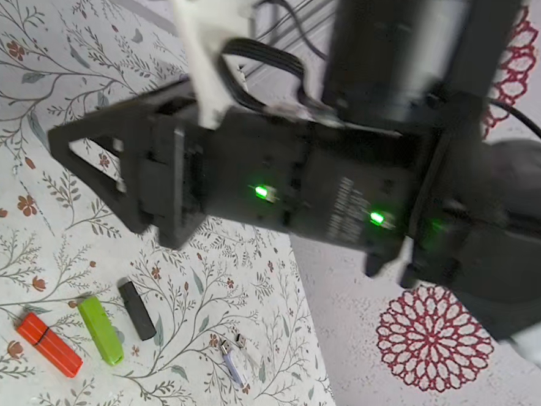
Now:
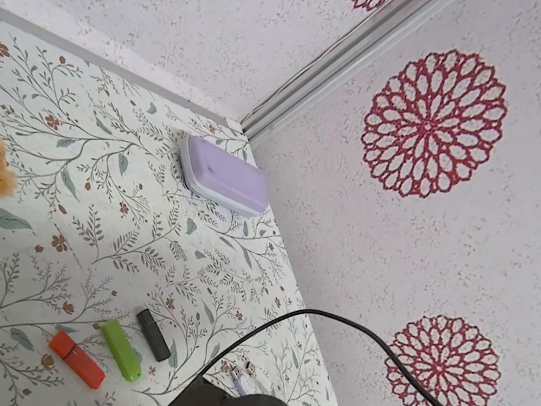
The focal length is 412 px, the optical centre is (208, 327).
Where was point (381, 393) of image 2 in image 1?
[370, 361]
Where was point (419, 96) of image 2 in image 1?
hidden
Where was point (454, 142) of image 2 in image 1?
hidden
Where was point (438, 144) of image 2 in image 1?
hidden
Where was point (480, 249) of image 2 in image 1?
hidden
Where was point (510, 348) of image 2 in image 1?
hidden
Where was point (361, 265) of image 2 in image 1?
hidden
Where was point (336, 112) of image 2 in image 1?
hidden
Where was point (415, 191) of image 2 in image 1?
hidden
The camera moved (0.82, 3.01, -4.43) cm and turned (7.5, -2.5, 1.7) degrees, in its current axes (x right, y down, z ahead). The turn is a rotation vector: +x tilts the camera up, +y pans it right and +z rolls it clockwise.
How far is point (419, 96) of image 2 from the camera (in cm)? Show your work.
Match in image 1: hidden, so can't triangulate
Depth by eye ≈ 69.3 cm
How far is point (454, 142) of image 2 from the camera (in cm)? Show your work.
Match in image 1: hidden, so can't triangulate
Depth by eye ≈ 67.0 cm
